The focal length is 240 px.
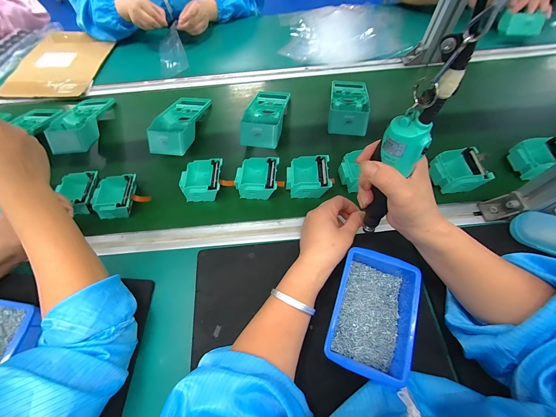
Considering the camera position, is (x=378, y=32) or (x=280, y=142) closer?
(x=280, y=142)

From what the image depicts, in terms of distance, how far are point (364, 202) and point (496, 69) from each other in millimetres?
645

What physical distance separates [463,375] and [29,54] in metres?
1.27

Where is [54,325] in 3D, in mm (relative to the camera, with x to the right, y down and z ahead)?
(-248, 130, 272)

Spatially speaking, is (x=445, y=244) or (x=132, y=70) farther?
(x=132, y=70)

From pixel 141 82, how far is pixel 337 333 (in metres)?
0.76

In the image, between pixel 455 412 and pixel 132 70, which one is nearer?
pixel 455 412

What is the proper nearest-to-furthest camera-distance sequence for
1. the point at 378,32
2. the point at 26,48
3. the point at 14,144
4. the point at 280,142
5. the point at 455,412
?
the point at 455,412
the point at 14,144
the point at 280,142
the point at 378,32
the point at 26,48

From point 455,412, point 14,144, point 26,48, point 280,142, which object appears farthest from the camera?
point 26,48

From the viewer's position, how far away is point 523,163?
0.45 m

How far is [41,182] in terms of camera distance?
313 millimetres

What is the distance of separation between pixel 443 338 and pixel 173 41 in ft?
2.95

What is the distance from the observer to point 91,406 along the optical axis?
259 millimetres

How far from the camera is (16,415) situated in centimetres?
21.9

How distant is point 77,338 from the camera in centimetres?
27.4

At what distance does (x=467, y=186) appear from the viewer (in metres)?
0.44

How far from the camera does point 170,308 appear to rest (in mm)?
377

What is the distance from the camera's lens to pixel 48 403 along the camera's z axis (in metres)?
0.23

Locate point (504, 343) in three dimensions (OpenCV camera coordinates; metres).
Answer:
(0.245, 0.147, 0.265)

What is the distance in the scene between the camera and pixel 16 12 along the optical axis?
0.82 m

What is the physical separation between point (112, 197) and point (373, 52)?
0.71 meters

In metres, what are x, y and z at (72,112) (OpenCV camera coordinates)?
(-0.493, -0.230, 0.588)

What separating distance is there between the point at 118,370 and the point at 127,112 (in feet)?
1.87
